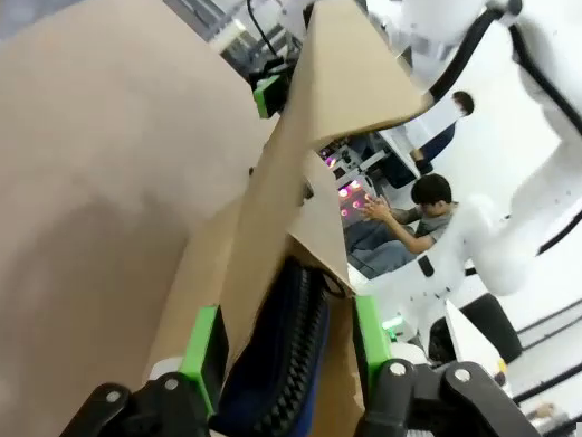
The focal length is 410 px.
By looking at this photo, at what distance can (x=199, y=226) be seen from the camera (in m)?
0.426

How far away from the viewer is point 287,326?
29.6 cm

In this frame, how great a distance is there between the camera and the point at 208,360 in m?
0.120

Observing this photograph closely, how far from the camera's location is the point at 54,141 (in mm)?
313

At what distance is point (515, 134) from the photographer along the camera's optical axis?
3351 mm

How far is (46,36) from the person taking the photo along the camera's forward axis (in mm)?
358

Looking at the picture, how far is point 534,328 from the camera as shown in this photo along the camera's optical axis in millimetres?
2217

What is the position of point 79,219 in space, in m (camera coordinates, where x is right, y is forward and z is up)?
(-0.172, 0.300, -0.002)

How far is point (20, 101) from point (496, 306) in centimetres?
184.8

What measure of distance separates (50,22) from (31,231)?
279 millimetres

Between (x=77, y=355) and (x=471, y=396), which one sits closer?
(x=471, y=396)

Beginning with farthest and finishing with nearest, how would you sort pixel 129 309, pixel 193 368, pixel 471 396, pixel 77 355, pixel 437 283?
pixel 437 283 > pixel 129 309 > pixel 77 355 > pixel 193 368 > pixel 471 396

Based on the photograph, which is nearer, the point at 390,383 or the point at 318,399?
the point at 390,383

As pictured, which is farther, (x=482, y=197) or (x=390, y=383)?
(x=482, y=197)

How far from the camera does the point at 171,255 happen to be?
0.368m

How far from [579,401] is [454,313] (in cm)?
102.9

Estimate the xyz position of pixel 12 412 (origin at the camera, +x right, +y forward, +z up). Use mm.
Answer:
(-163, 179, -116)

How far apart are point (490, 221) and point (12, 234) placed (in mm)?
824

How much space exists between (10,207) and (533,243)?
84.5 cm

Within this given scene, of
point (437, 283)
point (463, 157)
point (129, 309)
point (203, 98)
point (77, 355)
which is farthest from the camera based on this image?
point (463, 157)

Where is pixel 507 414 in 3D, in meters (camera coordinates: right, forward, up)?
(0.054, 0.082, -0.049)

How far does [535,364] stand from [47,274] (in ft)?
8.600

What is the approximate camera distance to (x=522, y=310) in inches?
92.02
